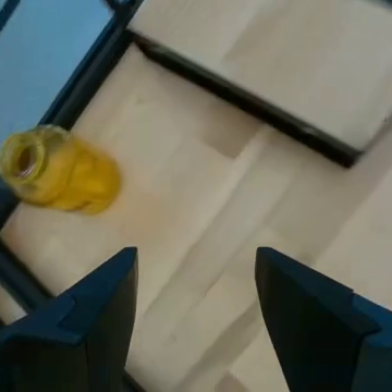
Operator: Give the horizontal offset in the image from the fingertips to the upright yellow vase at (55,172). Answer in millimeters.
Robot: left by 83 mm
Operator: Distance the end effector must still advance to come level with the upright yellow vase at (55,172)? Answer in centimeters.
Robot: 13.5 cm
